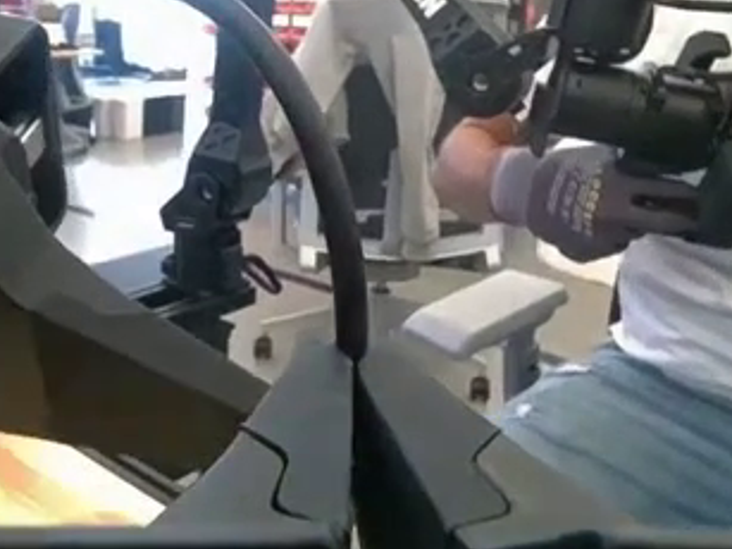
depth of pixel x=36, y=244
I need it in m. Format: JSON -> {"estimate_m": 0.13}
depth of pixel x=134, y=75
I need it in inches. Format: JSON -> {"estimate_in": 170}
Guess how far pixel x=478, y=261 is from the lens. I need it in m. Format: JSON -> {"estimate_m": 2.17}
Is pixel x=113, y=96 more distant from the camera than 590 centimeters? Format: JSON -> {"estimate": false}
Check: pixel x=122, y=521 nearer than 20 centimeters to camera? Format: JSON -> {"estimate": false}
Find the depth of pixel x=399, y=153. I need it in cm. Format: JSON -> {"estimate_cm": 176}
